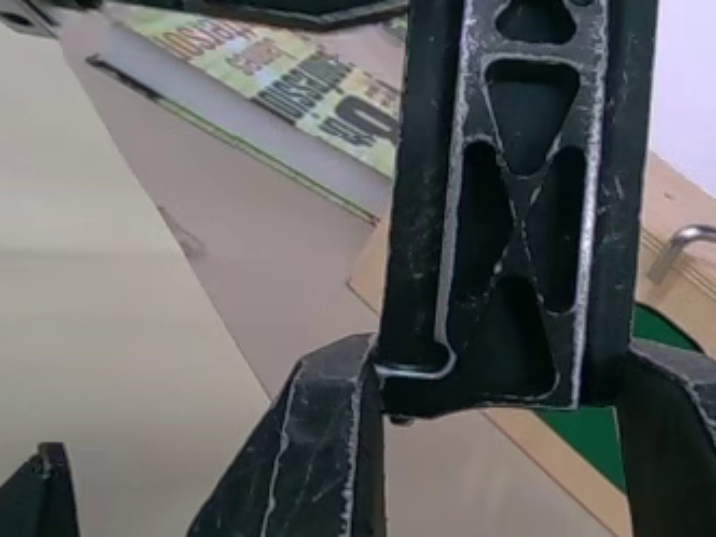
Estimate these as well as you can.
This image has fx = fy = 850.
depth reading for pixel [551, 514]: 15.0 inches.
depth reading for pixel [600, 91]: 3.4 inches.
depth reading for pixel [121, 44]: 21.2 inches.
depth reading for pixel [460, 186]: 3.5 inches.
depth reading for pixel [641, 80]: 3.5 inches.
